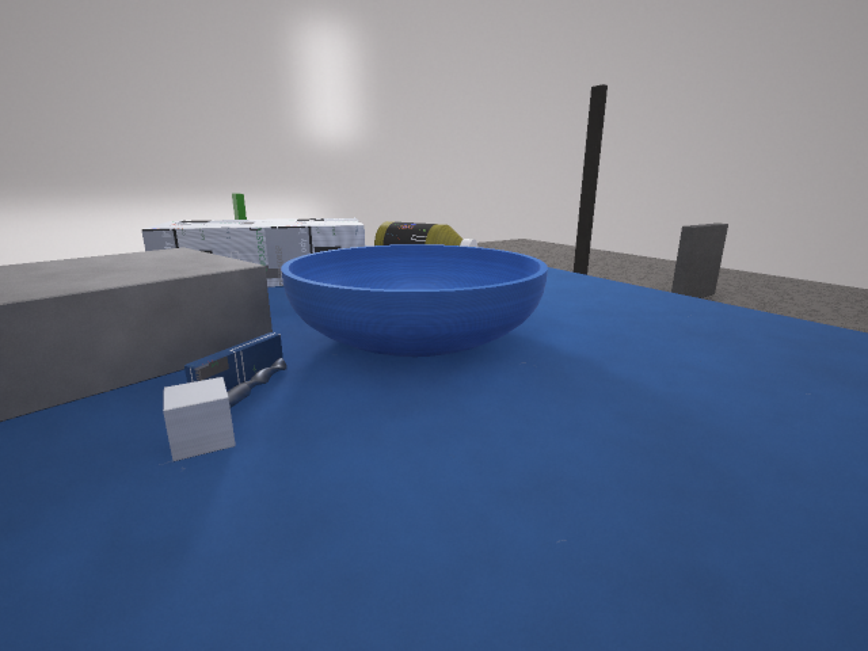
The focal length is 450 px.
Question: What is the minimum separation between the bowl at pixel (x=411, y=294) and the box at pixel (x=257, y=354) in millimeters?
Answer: about 17 millimeters

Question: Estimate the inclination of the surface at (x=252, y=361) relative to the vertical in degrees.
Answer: about 0 degrees

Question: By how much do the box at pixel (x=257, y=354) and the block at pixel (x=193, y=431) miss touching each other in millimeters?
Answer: about 30 millimeters

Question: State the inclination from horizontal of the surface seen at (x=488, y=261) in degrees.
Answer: about 84 degrees

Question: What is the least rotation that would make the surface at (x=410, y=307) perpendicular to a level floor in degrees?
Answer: about 5 degrees

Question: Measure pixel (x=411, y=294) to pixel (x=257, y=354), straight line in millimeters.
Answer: about 111 millimeters

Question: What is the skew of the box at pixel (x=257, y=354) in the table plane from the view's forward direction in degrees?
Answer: about 26 degrees

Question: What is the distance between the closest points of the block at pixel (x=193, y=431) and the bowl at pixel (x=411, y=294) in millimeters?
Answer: about 69 millimeters

